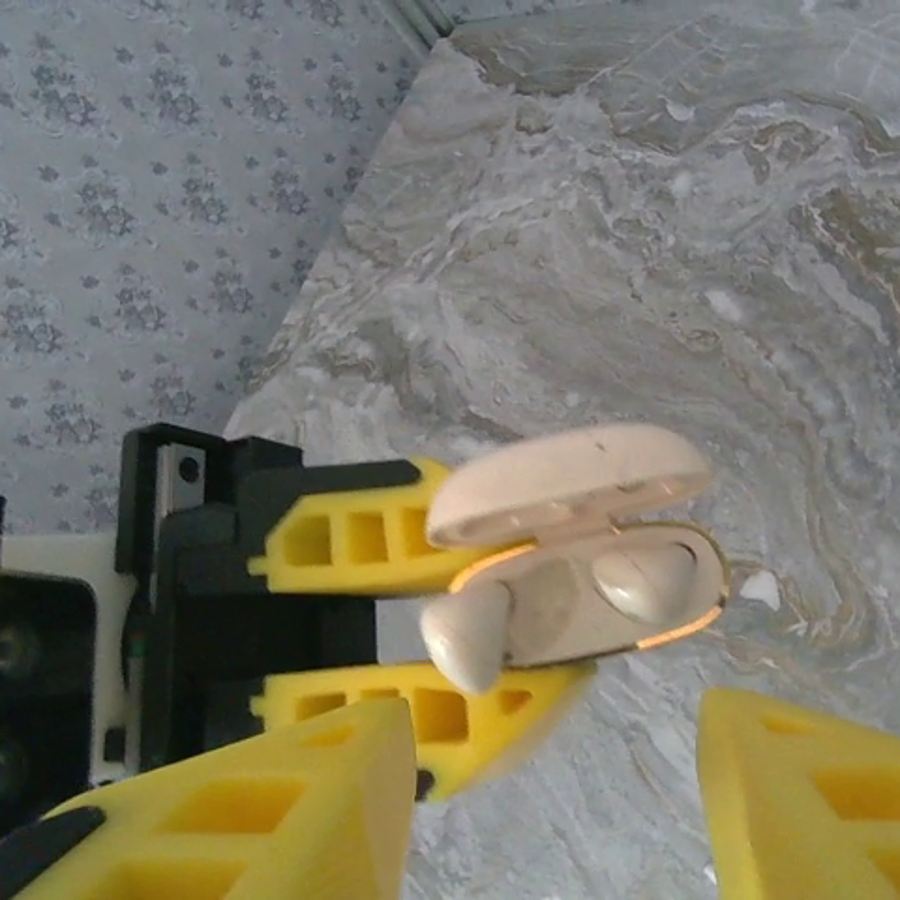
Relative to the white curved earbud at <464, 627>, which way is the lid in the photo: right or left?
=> right
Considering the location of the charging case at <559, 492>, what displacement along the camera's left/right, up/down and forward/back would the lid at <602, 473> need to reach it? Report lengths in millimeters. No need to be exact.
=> 7 mm left; 3 mm down; 1 mm back
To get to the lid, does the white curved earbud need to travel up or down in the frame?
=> up
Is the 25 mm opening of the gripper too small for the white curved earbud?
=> no
